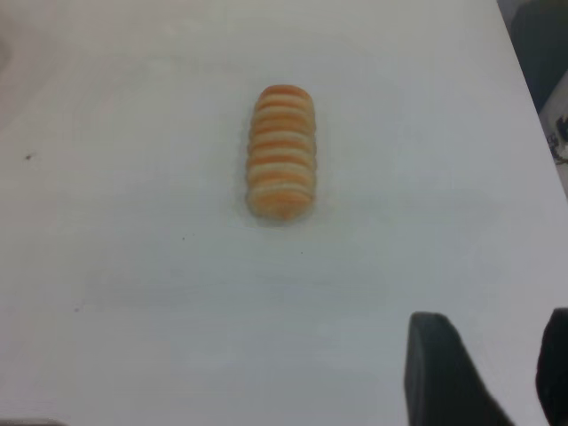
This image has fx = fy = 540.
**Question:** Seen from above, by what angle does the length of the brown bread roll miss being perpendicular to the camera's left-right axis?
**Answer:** Roughly 2 degrees.

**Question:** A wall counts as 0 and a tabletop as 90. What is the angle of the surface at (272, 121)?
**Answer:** Roughly 74 degrees.

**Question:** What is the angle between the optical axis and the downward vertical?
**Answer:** Roughly 32 degrees.

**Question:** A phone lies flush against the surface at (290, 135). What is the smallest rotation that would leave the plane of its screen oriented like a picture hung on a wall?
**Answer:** Roughly 84 degrees.

